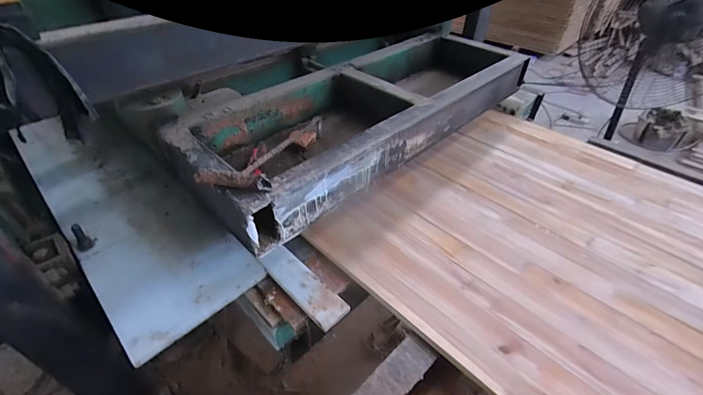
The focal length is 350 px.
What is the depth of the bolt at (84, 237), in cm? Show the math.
Edges: (70, 227), (94, 246)
Physical size ≈ 6.1 cm
Size in the image = √((94 − 70)² + (246 − 227)²) = 31 px
Depth = focal length × physical size / size in the image = 350 × 6.1 / 31 = 68.9 cm
